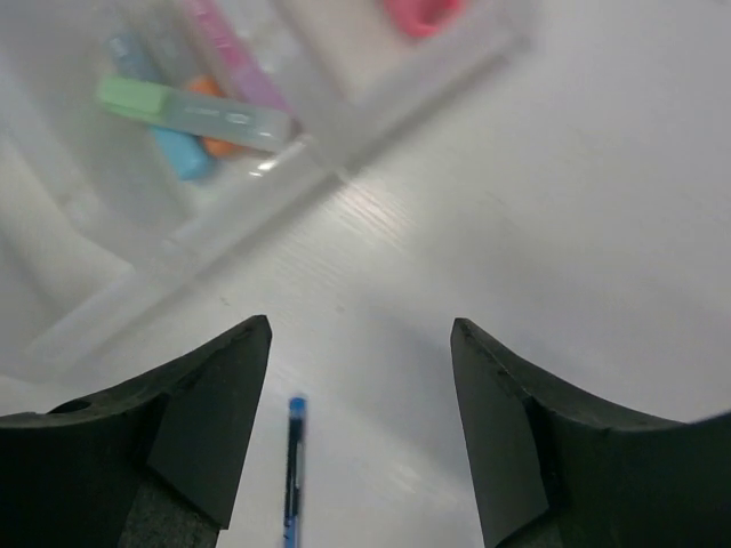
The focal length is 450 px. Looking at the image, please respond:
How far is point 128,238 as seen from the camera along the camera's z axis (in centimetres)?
23.0

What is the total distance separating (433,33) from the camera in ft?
0.745

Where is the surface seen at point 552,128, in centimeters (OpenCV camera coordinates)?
(10.4, -8.4, 26.2)

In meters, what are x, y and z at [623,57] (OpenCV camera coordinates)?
(0.143, -0.123, 0.255)

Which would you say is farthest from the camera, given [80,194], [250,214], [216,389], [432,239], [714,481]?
[432,239]

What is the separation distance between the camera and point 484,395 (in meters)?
0.103

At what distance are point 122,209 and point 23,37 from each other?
0.378ft

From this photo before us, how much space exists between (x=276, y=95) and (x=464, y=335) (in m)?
0.196

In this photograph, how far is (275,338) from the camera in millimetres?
289

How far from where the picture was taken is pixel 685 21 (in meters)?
0.251

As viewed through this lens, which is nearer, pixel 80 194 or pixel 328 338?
pixel 80 194

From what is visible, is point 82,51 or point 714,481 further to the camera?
point 82,51

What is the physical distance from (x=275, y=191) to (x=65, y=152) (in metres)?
0.101

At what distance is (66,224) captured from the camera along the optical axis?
0.981ft

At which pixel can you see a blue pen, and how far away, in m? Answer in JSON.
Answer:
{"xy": [294, 468], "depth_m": 0.293}

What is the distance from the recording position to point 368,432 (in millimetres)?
286

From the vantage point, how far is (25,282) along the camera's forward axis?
0.303m

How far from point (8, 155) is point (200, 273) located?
15.6cm
